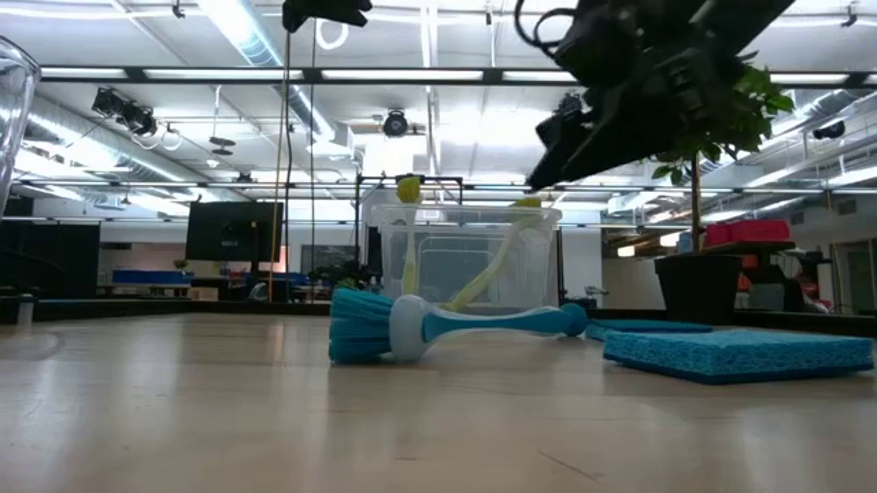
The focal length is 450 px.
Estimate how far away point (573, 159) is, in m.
0.329
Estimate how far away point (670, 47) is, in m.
0.377
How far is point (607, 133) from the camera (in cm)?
32.9
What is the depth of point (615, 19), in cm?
32.9
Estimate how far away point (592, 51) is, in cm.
35.4
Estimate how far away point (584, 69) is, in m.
0.376
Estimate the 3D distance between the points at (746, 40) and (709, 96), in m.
0.176
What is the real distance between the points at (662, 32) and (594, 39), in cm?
12.5
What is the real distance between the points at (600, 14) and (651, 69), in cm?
6.7
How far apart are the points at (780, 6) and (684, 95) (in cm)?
17.0
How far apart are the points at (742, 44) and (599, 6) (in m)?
0.137
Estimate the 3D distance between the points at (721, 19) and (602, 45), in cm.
13.5
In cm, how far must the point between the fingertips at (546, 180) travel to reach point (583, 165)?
3.3
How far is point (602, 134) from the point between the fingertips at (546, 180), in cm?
5.3
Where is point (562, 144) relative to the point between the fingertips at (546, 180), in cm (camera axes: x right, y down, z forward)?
2.4, -3.7, 3.8
